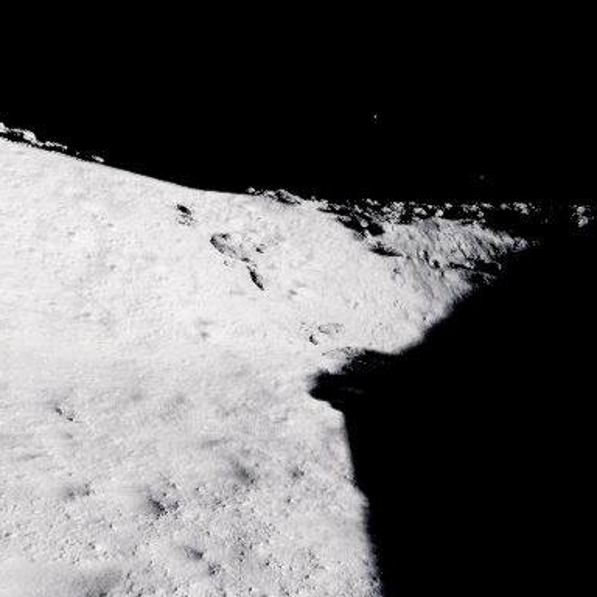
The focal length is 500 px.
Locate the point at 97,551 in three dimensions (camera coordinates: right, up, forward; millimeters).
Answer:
(-2203, -2770, 5176)

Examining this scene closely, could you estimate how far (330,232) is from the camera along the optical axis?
122 ft

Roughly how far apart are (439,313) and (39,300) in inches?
825

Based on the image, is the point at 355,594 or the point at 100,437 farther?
the point at 100,437

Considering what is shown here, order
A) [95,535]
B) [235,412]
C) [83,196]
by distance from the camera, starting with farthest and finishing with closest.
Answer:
[83,196] > [235,412] > [95,535]

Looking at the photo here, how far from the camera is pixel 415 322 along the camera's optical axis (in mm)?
27470

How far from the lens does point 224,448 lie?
392 inches

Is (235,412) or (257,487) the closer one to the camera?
(257,487)

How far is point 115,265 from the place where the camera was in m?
21.9

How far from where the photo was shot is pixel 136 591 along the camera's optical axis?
14.9 feet

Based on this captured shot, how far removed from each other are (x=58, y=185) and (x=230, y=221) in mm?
10406

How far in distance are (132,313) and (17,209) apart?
817 centimetres

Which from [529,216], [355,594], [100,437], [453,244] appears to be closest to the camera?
[355,594]

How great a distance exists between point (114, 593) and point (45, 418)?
18.5ft

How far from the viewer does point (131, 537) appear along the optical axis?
5683mm

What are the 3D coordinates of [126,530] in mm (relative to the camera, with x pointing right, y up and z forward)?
(-2106, -2857, 5824)

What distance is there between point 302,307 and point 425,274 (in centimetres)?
1158

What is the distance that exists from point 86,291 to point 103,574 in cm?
1508

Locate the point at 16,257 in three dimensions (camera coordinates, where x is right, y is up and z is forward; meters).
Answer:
(-10.14, 1.38, 18.43)

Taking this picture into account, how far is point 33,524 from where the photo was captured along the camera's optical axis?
547cm

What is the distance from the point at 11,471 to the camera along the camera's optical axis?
668 centimetres

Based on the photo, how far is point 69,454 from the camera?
7.81m

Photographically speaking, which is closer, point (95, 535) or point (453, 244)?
point (95, 535)
